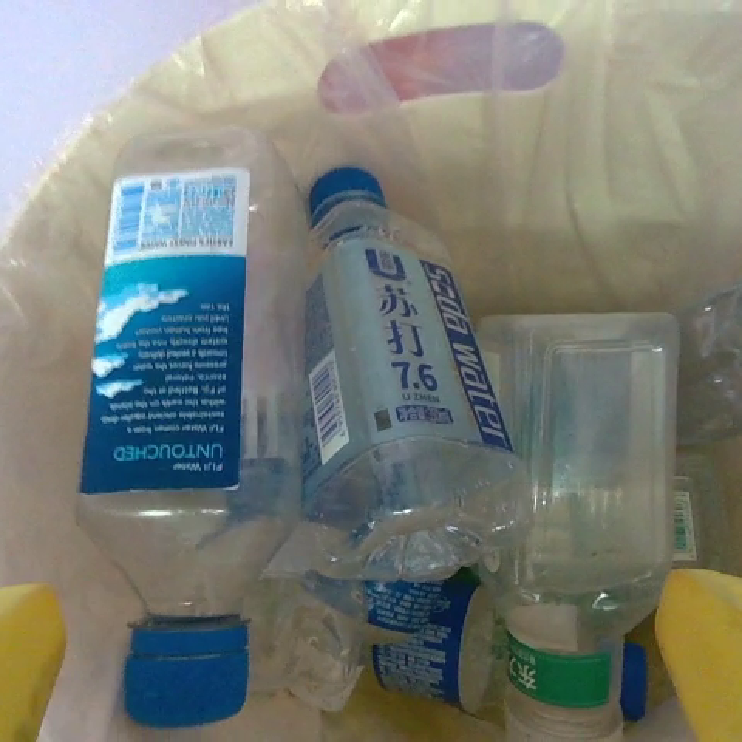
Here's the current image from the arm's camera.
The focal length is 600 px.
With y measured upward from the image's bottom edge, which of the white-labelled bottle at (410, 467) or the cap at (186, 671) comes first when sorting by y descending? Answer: the white-labelled bottle
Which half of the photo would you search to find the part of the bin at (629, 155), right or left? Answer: right
